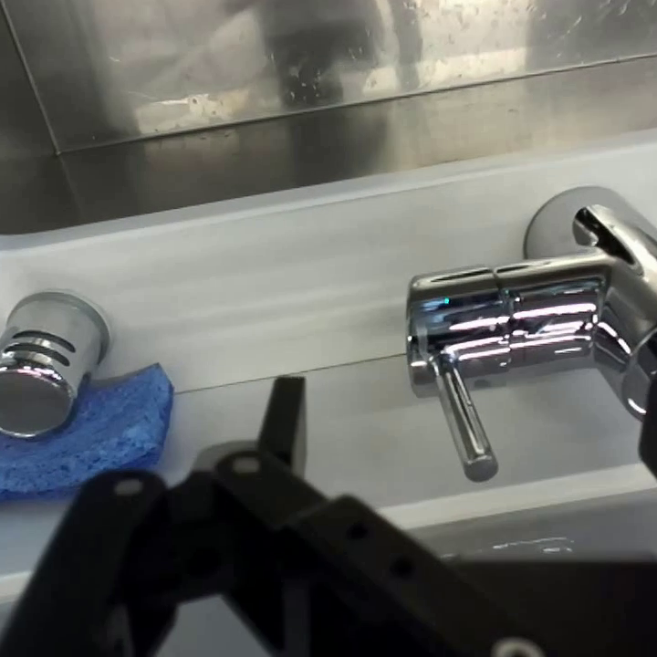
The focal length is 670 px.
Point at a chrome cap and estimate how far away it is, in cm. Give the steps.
Pixel: (42, 365)
Opposite edges: (3, 433), (78, 297)
Size in the image = √((78 - 3)² + (433 - 297)²) = 155 px
True size ≈ 6.7 cm
Depth = focal length × true size / size in the image = 670 × 6.7 / 155 = 29.0 cm
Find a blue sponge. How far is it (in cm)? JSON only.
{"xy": [124, 429], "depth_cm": 27.9}
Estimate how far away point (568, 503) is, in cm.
26.5
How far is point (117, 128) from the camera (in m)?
0.438
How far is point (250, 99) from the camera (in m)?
0.437
